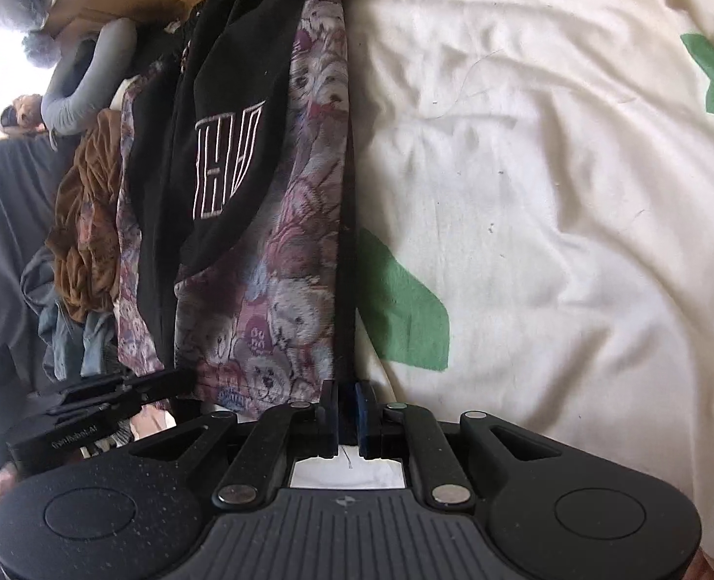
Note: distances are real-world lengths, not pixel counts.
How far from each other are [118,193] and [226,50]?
41.8 cm

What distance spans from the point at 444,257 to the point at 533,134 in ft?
0.228

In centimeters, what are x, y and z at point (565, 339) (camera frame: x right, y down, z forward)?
(8.1, 1.8, 12.4)

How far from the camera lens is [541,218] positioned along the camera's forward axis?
0.434 feet

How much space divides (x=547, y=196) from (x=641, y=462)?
11.3cm

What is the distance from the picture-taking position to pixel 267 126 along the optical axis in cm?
19.8

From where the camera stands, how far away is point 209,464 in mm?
65

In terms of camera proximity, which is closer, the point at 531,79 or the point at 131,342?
the point at 531,79

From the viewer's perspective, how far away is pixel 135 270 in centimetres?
44.3

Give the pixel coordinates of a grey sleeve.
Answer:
[87,88]

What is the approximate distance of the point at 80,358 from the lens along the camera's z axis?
526 mm

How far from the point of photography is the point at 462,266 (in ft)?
0.519

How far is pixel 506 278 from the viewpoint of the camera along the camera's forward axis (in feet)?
0.472

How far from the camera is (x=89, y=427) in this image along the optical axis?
0.432 feet

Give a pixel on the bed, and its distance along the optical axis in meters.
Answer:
(571, 216), 0.123 meters

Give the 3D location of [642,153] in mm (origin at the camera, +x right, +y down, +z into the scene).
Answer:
(106, -52, 98)

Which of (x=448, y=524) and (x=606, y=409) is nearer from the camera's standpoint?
(x=448, y=524)

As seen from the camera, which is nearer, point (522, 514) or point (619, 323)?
point (522, 514)
